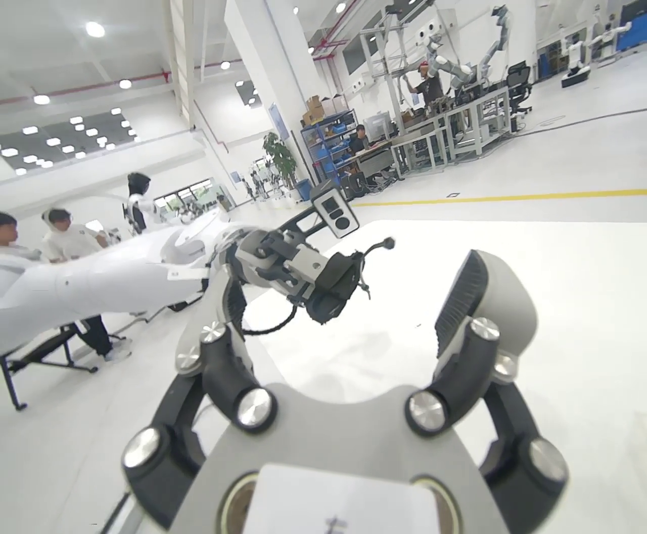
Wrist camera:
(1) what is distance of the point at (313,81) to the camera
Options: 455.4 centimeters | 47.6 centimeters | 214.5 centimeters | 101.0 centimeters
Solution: 455.4 centimeters
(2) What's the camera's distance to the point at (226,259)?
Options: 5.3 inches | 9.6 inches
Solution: 9.6 inches
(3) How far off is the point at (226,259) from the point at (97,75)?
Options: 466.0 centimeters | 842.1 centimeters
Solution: 842.1 centimeters
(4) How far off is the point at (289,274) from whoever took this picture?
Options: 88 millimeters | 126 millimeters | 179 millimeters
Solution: 179 millimeters
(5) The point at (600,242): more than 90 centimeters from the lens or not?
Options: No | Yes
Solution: No
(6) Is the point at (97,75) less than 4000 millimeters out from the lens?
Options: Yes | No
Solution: No
